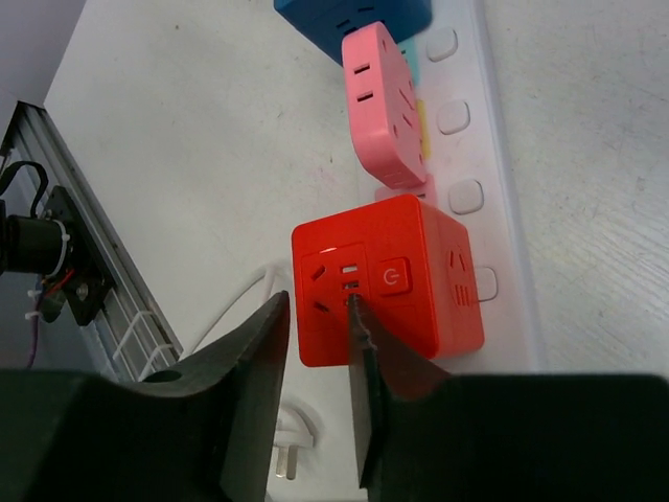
Which side edge of the image is the white power strip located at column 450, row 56 not close to, right or left?
=> left
For a narrow frame that holds only half the photo, left or right, which half should go in so the white power strip is excluded?
=> left
